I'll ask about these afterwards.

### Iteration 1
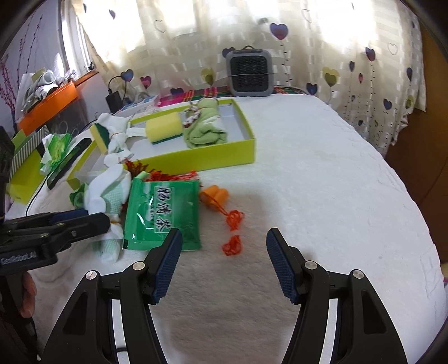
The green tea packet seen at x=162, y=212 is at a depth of 145 mm.
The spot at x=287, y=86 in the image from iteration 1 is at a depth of 477 mm.
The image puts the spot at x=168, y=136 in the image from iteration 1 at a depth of 251 mm.

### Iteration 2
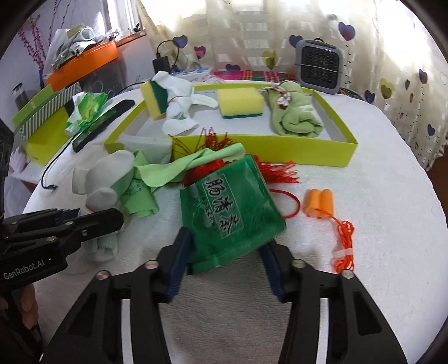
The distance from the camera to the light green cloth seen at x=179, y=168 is 131 mm.

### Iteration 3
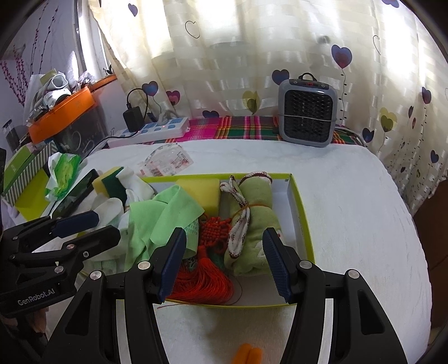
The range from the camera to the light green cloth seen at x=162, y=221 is 155 mm.
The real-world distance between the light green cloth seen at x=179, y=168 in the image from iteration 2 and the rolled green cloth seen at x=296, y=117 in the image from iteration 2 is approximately 125 mm.
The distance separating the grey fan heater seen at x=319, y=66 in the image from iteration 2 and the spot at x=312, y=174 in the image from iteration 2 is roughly 321 mm.
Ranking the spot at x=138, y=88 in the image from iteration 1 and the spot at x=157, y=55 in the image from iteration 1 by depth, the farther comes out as the spot at x=138, y=88 in the image from iteration 1.
